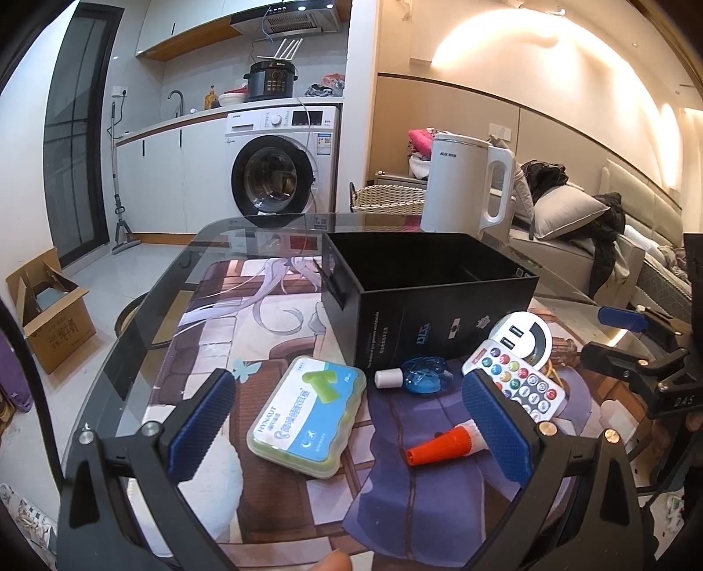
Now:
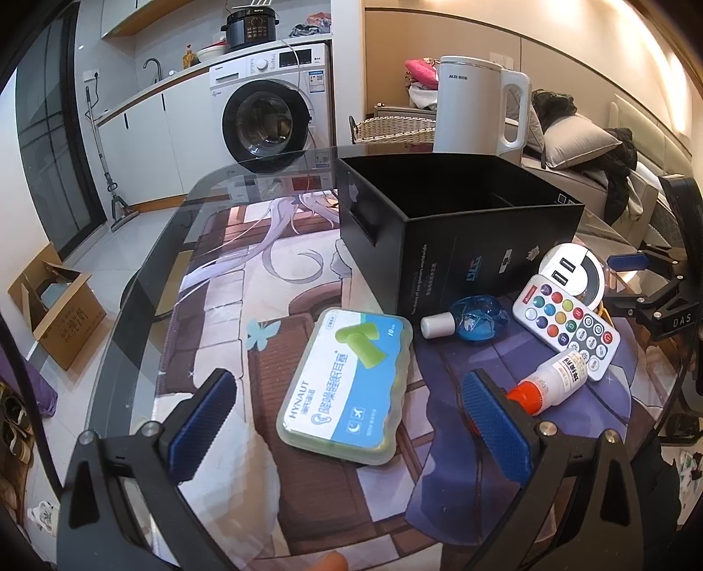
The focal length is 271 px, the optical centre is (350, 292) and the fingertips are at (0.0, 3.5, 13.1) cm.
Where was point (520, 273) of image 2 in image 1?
[472, 338]
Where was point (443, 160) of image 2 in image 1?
[415, 238]
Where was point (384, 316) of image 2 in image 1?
[344, 367]
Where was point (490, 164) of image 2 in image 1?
[460, 242]
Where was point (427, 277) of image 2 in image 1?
[380, 338]
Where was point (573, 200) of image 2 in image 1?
[530, 273]
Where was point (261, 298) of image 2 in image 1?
[247, 342]
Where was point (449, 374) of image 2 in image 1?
[394, 418]
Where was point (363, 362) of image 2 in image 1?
[321, 398]
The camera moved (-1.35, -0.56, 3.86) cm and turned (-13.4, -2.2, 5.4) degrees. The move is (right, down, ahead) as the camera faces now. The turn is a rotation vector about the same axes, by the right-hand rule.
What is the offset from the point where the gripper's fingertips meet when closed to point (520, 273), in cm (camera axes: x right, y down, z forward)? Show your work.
Match in image 1: (472, 338)
Lens distortion: too large to triangulate
Estimated depth ≈ 17.2 cm
Right of the camera ≈ 12.6 cm
Down from the camera ≈ -1.4 cm
Offset = (right, down, depth) − fingertips = (12.6, -1.4, 17.2) − (0.0, 3.5, 13.1) = (12.6, -4.9, 4.1) cm
If I closed now, would that point be between the fingertips? no
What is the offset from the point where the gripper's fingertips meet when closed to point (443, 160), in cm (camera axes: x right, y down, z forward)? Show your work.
Match in image 1: (415, 238)
Lens distortion: too large to triangulate
Estimated depth ≈ 22.0 cm
Right of the camera ≈ 8.6 cm
Down from the camera ≈ -12.3 cm
Offset = (right, down, depth) − fingertips = (8.6, -12.3, 22.0) − (0.0, 3.5, 13.1) = (8.6, -15.8, 8.9) cm
If I closed now, would that point be between the fingertips? no
